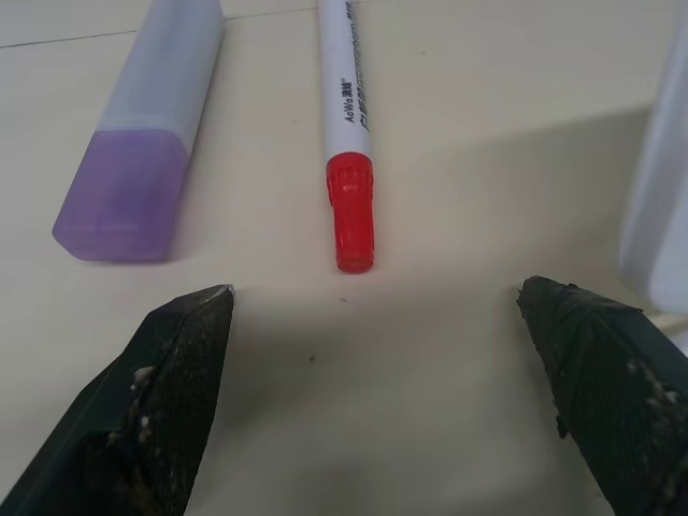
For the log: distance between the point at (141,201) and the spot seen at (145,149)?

Just about 16 mm.

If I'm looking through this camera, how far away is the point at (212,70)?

I'd say 152 mm.

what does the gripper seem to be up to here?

it looks like it's lining up to pick up a marker.

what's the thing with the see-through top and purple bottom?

a boxy, translucent plastic case or container

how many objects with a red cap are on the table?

there's just one object with a red cap.

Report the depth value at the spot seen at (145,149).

I'd say 115 mm.

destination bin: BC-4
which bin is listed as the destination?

the destination bin is BC-4.

